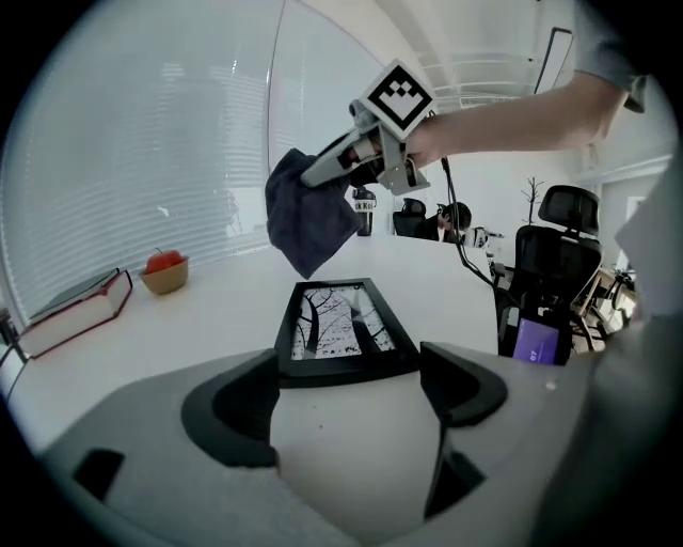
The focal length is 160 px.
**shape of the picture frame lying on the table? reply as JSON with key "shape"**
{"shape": "rectangular"}

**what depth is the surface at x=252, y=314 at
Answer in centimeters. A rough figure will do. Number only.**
19

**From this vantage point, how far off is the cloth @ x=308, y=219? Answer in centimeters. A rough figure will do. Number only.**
22

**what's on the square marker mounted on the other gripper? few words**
black and white blocky pattern

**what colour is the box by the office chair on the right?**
The box by the office chair is purple.

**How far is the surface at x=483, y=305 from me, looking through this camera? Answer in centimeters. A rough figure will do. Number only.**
18

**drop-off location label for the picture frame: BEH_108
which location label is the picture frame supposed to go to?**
The picture frame should go to BEH_108.

